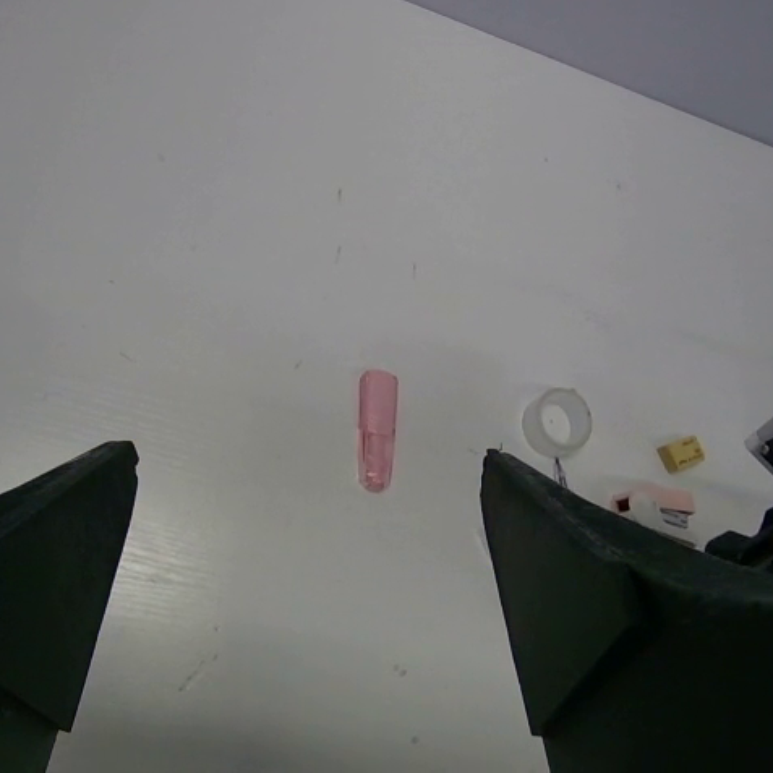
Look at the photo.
* **gripper advance to level with the pink stub:** 8.1 inches
* **the pink stub left or right of hand:** right
